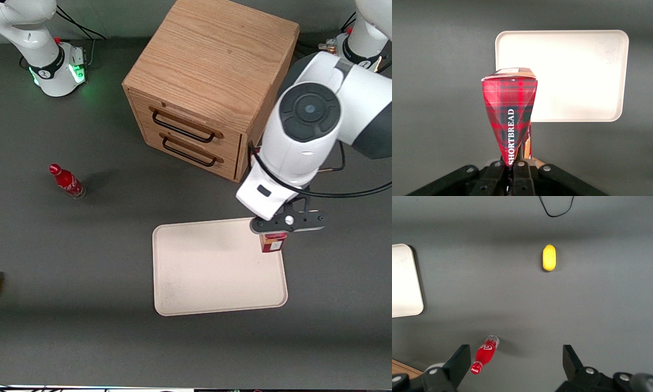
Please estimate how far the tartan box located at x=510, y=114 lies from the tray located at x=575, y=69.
roughly 39.6 cm

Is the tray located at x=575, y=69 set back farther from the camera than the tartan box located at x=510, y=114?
Yes

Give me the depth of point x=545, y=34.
The depth is 44.9 cm.

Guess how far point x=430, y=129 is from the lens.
51.0 cm, roughly.

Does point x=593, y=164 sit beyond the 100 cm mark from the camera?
No

